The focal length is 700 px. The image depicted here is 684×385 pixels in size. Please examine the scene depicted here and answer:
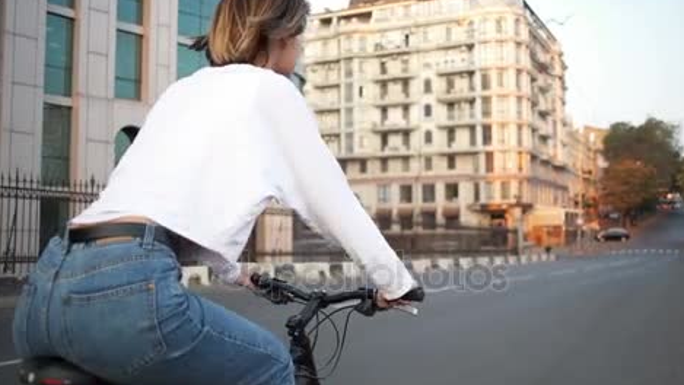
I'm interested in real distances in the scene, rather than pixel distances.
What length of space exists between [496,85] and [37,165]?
54.3 m

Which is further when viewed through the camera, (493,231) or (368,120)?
(368,120)

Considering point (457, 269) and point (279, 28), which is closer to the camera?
point (279, 28)

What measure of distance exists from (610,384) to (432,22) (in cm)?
6665

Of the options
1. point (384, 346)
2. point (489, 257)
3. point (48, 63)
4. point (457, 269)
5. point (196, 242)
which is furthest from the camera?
point (489, 257)

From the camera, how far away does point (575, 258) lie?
48.1 meters

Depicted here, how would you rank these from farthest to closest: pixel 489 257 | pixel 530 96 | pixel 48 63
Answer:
pixel 530 96 → pixel 489 257 → pixel 48 63

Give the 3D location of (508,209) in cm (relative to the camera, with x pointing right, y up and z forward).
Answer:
(1596, -161, 6679)

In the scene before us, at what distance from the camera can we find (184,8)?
2544 cm

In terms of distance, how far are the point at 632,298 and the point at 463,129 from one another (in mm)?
57398

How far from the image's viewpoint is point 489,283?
18400 mm

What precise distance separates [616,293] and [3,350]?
1164 cm

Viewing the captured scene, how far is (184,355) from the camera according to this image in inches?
63.0

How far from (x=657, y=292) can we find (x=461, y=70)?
55.9 m

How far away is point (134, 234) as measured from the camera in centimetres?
160

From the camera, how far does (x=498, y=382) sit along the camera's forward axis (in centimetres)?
540

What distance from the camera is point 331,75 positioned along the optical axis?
75172mm

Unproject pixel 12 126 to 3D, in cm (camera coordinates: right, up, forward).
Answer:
(-882, 178, 1906)

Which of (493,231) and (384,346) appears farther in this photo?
(493,231)

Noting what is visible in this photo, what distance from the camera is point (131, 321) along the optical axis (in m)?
1.52

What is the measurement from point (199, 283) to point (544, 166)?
208 ft

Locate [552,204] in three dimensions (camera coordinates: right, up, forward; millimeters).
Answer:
(22980, -1354, 76004)

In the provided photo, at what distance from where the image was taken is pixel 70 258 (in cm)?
159
